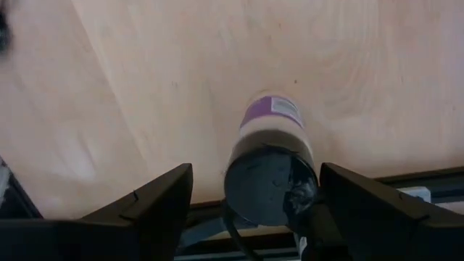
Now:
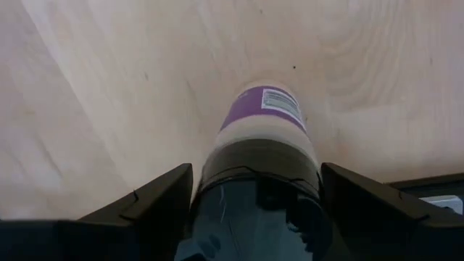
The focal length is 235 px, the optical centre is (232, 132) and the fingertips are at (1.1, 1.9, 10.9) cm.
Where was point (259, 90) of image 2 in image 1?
[269, 99]
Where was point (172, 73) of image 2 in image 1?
[197, 83]
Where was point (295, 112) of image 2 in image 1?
[297, 117]
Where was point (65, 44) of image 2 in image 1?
[113, 58]
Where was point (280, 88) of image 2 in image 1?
[284, 97]
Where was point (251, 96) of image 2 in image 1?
[263, 102]
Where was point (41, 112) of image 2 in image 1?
[84, 112]
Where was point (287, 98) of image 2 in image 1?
[291, 106]
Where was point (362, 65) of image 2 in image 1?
[349, 81]
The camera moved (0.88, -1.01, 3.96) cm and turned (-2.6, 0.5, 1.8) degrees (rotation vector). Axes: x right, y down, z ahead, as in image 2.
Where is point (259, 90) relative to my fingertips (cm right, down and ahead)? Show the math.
In image 1: (269, 99)
Lens distortion: small
Corrected for the turn = (269, 99) rotated by (2.6, -0.5, -1.8) degrees = (266, 87)
Disparity in x = 266 - 259 = 7 px, too small to triangulate
Depth by eye ~ 13.5 cm
Right of the camera = (x - centre x) * depth / focal length = (259 - 232) * 13.5 / 235 = 1.6 cm
Down from the camera = (y - centre y) * depth / focal length = (90 - 132) * 13.5 / 235 = -2.4 cm
Offset = (right, down, depth) - fingertips = (1.6, -2.4, 13.5) - (1.1, 1.9, 10.9) = (0.5, -4.3, 2.6) cm
Would closing now pinch that exact spot? no
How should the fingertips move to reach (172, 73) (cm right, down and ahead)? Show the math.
In image 1: (197, 83)
Lens distortion: small
Corrected for the turn = (197, 83) rotated by (2.6, -0.5, -1.8) degrees = (193, 73)
Disparity in x = 193 - 172 = 21 px
Pixels from centre = 193 - 232 = -39 px
Depth = (focal length * move right - pixels from centre * move ahead) / disparity = (235 * 0.88 - (-39) * 3.96) / 21 = (206.8 - (-154.44)) / 21 = 361.24 / 21 = 17.2 cm
Right of the camera = (x - centre x) * depth / focal length = (172 - 232) * 17.2 / 235 = -4.4 cm
Down from the camera = (y - centre y) * depth / focal length = (73 - 132) * 17.2 / 235 = -4.3 cm
Offset = (right, down, depth) - fingertips = (-4.4, -4.3, 17.2) - (1.1, 1.9, 10.9) = (-5.5, -6.2, 6.3) cm
Would closing now pinch that exact spot? no
